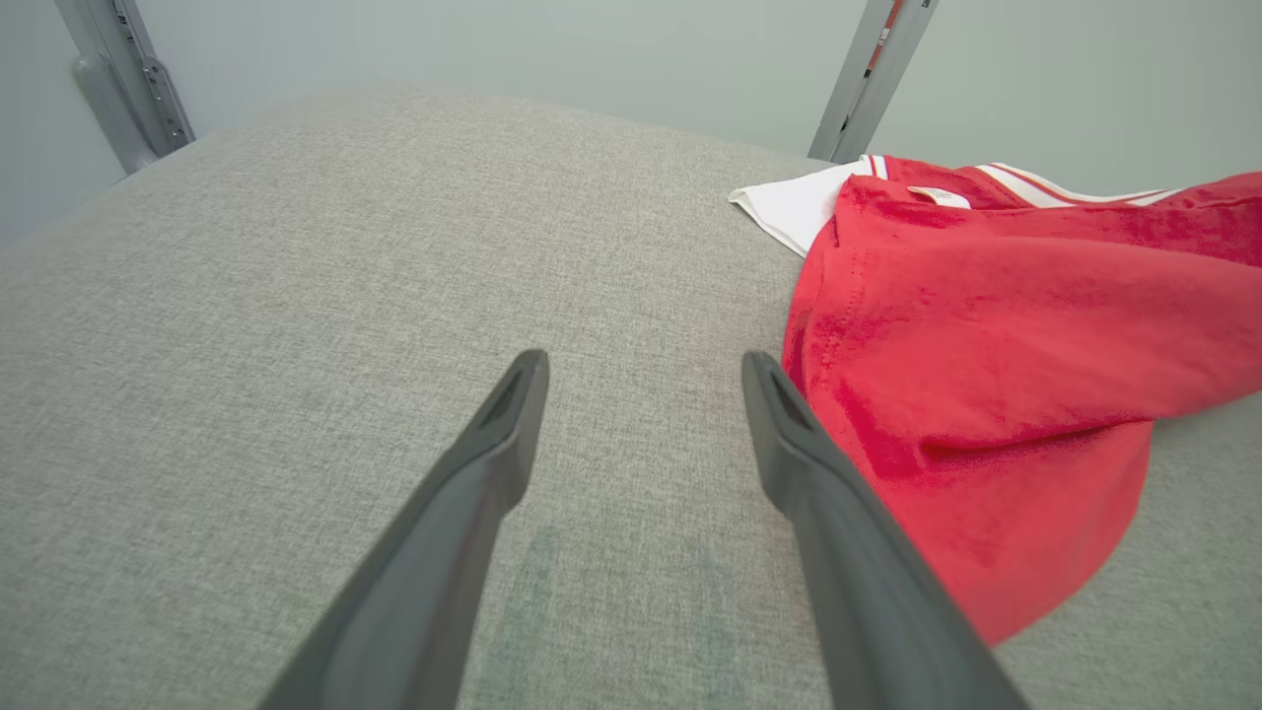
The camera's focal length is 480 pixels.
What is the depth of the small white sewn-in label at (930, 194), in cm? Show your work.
Actual size: about 4.0 cm
Endpoints: (908, 189), (970, 204)
Apparent size = sqrt((970 - 908)^2 + (204 - 189)^2) = 64 px
Distance from the camera = focal length * actual size / apparent size = 480 * 4.0 / 64 = 30.0 cm
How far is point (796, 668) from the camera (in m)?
0.132
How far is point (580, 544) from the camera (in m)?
0.144
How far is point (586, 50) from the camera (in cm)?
62.1
